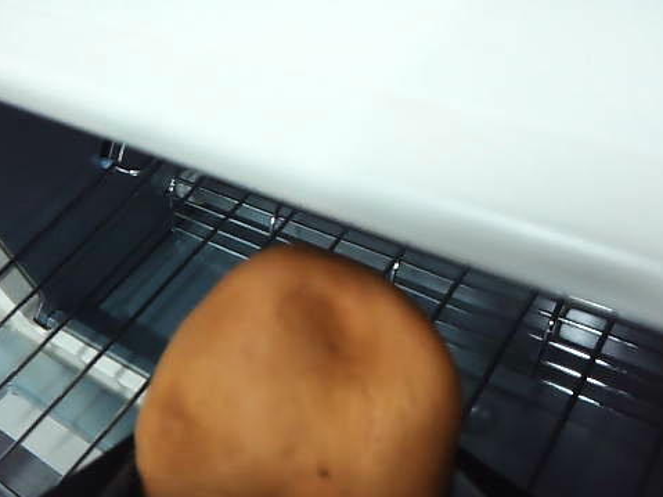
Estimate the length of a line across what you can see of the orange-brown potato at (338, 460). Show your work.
Actual size ≈ 5.3 cm
Edge pixels: (136, 447), (448, 468)
Size in the image = √((448 − 136)² + (468 − 447)²) = 313 px
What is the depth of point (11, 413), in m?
0.272
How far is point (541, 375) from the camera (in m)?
0.265
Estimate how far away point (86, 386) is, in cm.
27.3
